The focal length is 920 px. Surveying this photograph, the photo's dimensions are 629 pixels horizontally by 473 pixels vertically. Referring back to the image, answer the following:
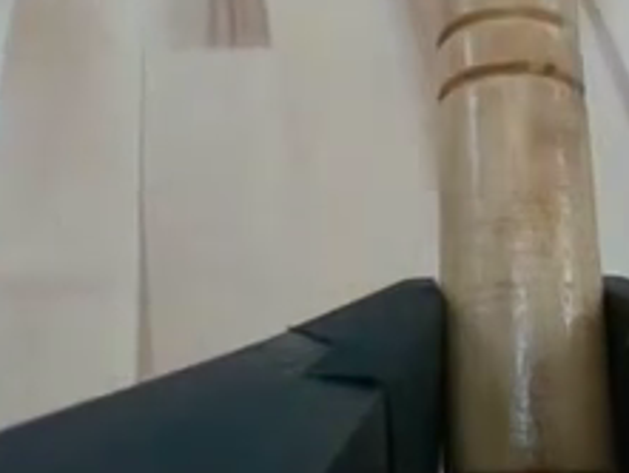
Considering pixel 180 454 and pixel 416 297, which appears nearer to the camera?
pixel 180 454

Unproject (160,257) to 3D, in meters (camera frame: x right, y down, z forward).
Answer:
(-0.042, 0.006, 0.270)

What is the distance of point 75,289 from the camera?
26.1 cm

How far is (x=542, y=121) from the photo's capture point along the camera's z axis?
0.094m

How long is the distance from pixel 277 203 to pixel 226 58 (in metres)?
0.065

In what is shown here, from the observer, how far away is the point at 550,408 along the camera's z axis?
0.086 meters

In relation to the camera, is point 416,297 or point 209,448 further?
point 416,297

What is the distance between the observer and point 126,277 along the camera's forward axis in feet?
0.869

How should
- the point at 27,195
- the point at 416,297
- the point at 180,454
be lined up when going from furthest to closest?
the point at 27,195 → the point at 416,297 → the point at 180,454

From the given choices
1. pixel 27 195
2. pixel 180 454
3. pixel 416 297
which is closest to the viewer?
pixel 180 454

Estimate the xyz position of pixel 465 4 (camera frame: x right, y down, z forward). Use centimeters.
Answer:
(1.7, -2.6, 10.0)

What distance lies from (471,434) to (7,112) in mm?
242

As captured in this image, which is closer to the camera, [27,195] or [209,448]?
[209,448]

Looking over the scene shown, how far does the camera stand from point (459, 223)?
0.095 m

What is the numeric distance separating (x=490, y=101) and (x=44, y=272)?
7.58 inches

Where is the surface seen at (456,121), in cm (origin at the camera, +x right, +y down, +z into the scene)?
(1.5, -1.2, 9.8)

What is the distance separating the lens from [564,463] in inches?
3.33

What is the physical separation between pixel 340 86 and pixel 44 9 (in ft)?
0.345

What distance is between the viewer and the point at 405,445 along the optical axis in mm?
75

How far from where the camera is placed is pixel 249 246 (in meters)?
0.274

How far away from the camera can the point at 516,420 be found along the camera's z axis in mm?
86

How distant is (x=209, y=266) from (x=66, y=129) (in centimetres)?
6.7

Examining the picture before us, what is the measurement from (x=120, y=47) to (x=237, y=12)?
44mm
